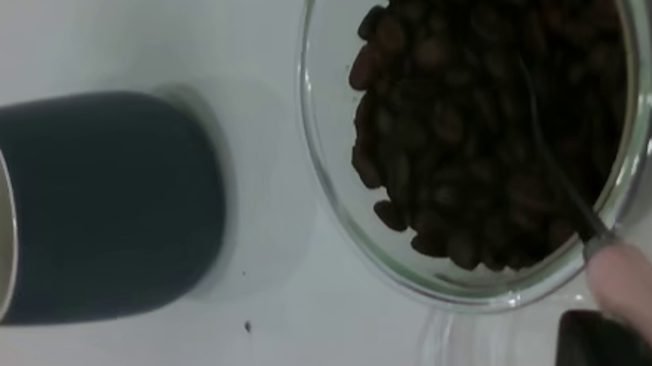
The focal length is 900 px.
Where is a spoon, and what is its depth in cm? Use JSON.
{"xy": [630, 289], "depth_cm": 12.6}
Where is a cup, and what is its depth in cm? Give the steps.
Location: (85, 200)
Endpoints: (67, 96), (96, 319)
Size in pixels = sqrt((96 - 67)^2 + (319 - 96)^2) = 225 px
Physical size ≈ 8.6 cm
Depth = focal length * physical size / size in pixels = 900 * 8.6 / 225 = 34.4 cm
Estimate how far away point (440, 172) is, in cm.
18.6
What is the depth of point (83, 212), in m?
0.32
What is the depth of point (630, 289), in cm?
12.6
